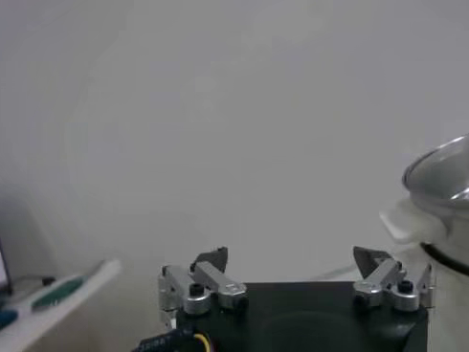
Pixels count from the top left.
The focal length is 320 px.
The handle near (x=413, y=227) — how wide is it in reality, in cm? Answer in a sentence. The true width of the handle near (x=413, y=227) is 4.2 centimetres.
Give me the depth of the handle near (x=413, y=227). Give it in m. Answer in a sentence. The range from the camera to the handle near (x=413, y=227) is 0.299 metres.
